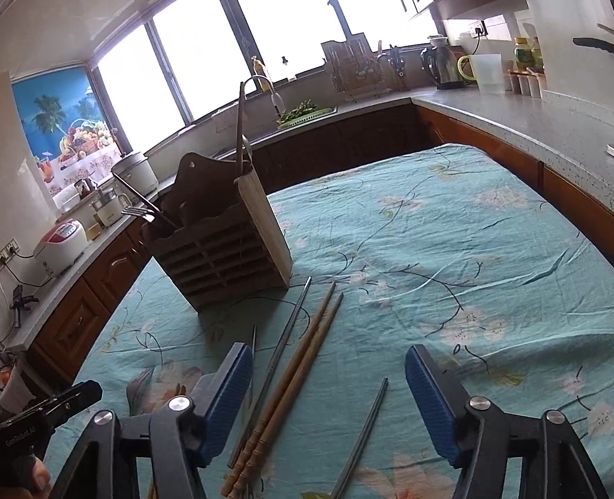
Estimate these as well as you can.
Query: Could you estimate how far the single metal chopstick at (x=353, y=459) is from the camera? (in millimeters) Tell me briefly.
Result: 146 millimeters or so.
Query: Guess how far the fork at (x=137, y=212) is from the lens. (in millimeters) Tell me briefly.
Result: I'd estimate 315 millimeters.
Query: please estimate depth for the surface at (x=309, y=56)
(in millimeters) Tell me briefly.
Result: I'd say 1595 millimeters.
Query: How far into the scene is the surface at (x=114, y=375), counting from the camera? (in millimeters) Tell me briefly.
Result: It's 312 millimeters away.
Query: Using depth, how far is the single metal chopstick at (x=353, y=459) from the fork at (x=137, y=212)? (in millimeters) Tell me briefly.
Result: Approximately 354 millimeters.
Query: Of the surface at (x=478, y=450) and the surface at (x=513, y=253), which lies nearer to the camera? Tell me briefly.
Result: Should be the surface at (x=478, y=450).
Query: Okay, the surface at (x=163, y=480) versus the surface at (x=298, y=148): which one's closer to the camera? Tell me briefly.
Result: The surface at (x=163, y=480) is the nearer one.
